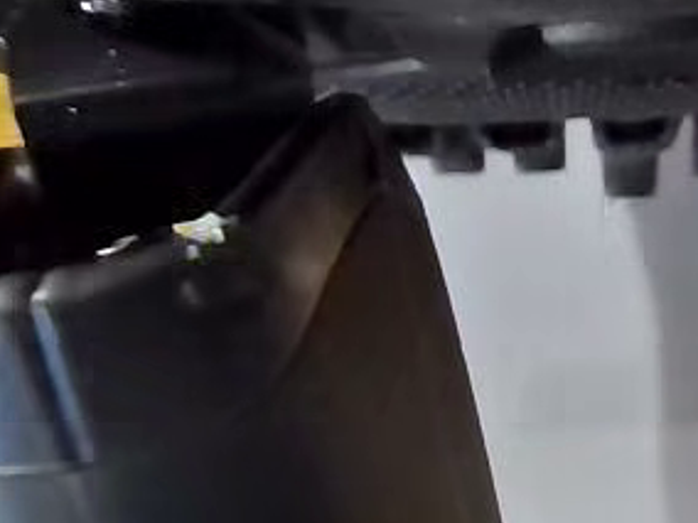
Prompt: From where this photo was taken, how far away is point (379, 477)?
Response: around 7.3 cm

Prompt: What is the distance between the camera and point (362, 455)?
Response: around 7.1 cm

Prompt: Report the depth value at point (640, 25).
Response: around 6.3 cm

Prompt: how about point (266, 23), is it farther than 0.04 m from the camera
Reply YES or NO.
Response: YES

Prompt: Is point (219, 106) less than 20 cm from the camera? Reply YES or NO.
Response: YES

